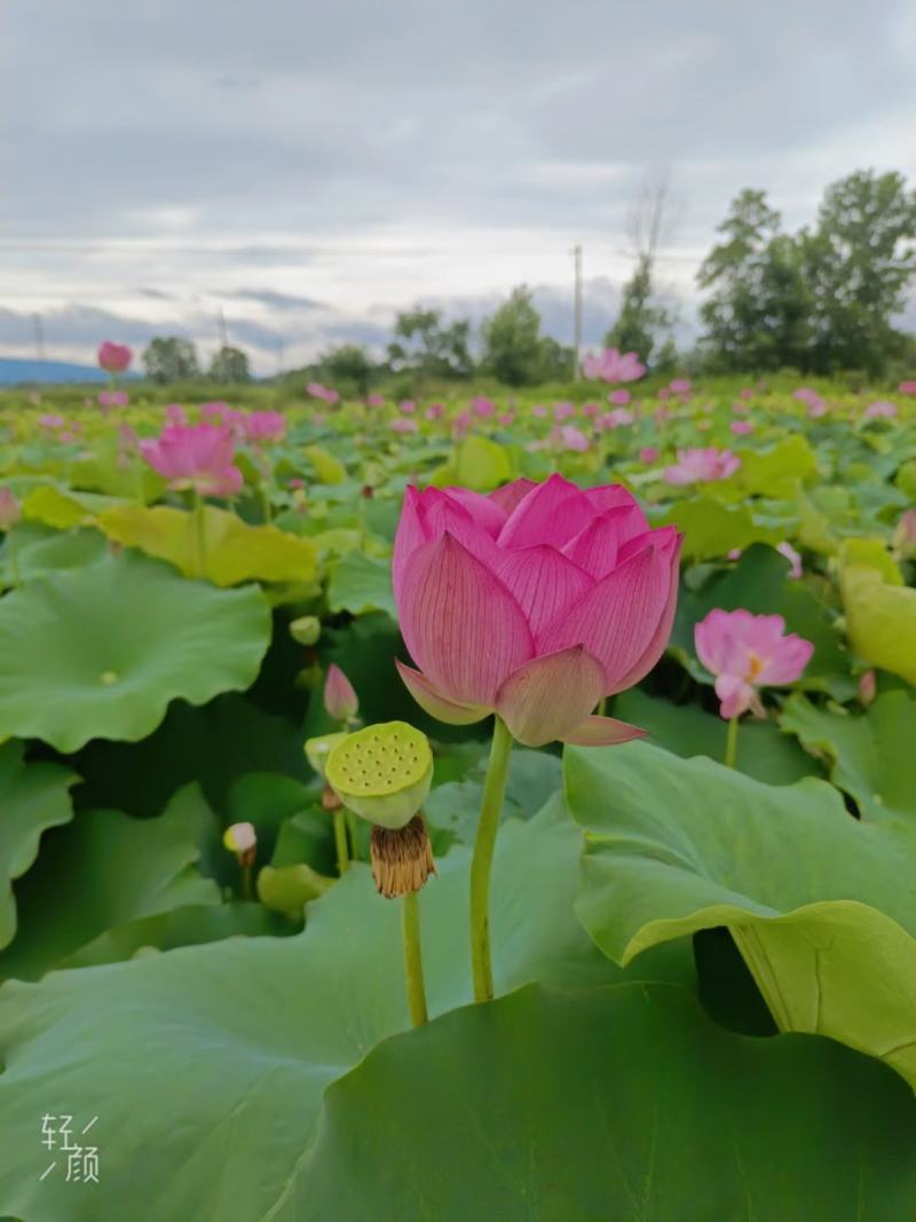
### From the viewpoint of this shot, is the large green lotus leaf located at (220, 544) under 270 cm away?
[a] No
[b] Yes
b

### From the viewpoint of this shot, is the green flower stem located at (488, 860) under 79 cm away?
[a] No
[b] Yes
b

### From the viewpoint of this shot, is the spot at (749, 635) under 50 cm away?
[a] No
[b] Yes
a

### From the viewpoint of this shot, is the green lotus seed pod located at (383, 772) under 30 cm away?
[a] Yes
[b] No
b

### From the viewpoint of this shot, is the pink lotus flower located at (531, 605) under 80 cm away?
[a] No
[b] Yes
b

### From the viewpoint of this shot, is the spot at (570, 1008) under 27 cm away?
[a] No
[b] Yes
a

